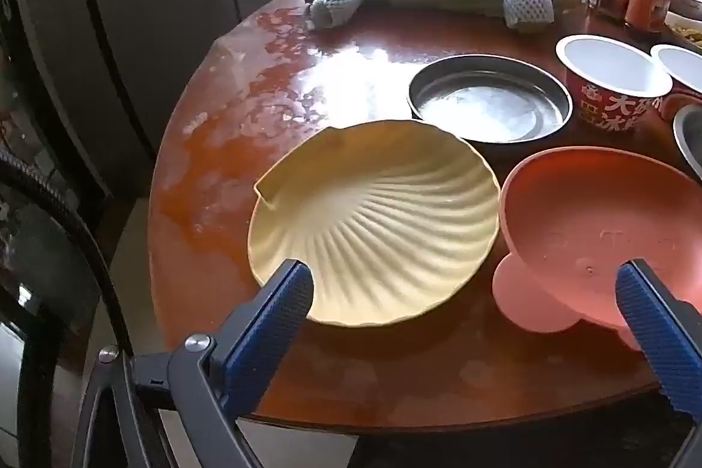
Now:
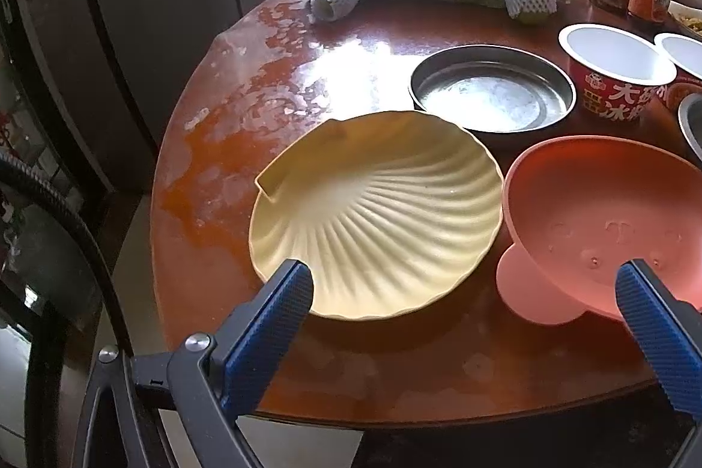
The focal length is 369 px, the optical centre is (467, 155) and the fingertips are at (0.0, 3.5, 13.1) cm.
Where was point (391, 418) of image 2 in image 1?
[391, 422]
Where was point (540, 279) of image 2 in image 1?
[536, 288]
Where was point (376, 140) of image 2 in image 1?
[374, 148]
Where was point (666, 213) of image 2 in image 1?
[661, 223]
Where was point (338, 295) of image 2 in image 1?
[336, 302]
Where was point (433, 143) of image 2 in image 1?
[431, 152]
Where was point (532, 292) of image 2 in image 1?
[527, 300]
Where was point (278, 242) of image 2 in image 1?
[277, 249]
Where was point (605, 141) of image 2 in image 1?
[600, 152]
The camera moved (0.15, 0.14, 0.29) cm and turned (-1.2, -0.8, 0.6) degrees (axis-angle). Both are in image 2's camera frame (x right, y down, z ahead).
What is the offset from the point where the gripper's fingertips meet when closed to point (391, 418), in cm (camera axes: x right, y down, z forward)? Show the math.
Match in image 1: (391, 422)
Lens distortion: too large to triangulate
Depth ≈ 13.4 cm
Right of the camera ≈ -3.5 cm
Down from the camera ≈ 12.0 cm
From the fingertips = (right, down, depth) - fingertips = (-3.5, 12.0, 13.4) - (0.0, 3.5, 13.1) = (-3.5, 8.5, 0.3) cm
Between the fingers? no
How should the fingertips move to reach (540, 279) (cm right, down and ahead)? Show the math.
Match in image 1: (536, 288)
Lens distortion: small
With the camera's turn undone = (536, 288) rotated by (1.2, 0.8, -0.6) degrees = (542, 279)
Shift in x = 542 - 540 = 2 px, too small to triangulate
Depth ≈ 16.3 cm
Right of the camera ≈ 3.4 cm
Down from the camera ≈ 5.8 cm
From the fingertips = (right, down, depth) - fingertips = (3.4, 5.8, 16.3) - (0.0, 3.5, 13.1) = (3.4, 2.3, 3.2) cm
Between the fingers? no
